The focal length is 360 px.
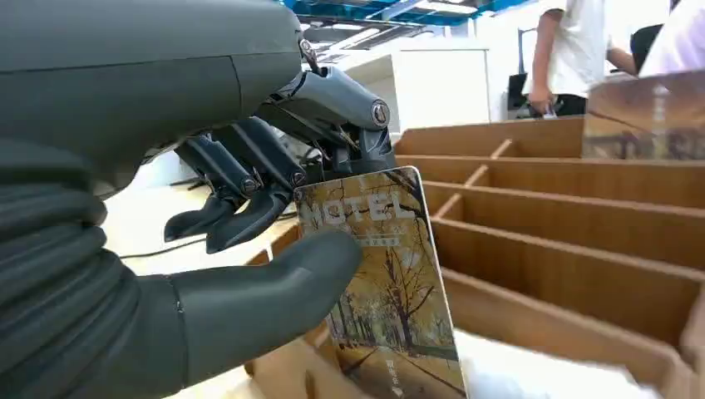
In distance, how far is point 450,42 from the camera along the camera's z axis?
0.528 metres

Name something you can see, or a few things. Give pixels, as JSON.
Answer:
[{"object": "hotel card", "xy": [382, 283]}]

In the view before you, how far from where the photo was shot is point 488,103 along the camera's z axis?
1.903 feet

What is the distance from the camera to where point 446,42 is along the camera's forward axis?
0.526 m
